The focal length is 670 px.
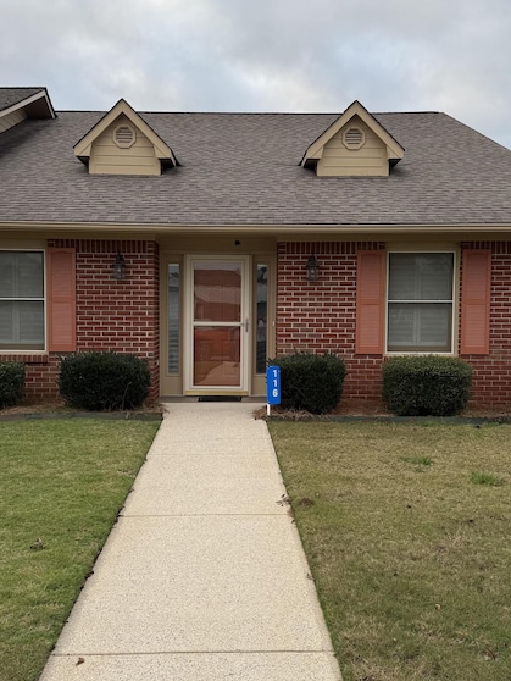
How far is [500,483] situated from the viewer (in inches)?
248

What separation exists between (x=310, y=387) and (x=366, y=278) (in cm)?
210

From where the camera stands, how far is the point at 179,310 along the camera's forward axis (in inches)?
441

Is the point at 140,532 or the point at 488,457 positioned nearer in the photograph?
the point at 140,532

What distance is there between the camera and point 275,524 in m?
5.28

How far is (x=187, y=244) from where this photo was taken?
436 inches

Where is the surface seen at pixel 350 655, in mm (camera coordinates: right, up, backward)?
(464, -1543, -3300)

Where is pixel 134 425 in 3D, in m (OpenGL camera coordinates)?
(-1.59, -1.12, -8.82)

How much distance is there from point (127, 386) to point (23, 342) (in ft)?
7.11

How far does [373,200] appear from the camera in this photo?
10.8 meters

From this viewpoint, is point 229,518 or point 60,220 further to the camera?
point 60,220

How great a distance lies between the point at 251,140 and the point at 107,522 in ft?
34.1

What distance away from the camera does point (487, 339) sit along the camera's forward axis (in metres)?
10.6

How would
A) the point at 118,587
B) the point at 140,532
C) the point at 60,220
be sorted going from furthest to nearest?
the point at 60,220
the point at 140,532
the point at 118,587

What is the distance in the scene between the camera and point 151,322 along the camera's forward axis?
10543 mm

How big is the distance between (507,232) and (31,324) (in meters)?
7.48

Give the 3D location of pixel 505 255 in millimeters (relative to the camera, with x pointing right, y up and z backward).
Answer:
(3870, 1314, -10545)

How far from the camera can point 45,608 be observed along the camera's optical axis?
371cm

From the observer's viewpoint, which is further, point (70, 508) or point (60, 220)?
point (60, 220)

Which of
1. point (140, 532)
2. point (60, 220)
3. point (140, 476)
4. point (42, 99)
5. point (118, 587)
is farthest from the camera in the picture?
point (42, 99)

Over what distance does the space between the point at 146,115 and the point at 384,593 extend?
1351cm

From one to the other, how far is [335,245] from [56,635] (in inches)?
316

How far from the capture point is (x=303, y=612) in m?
3.83
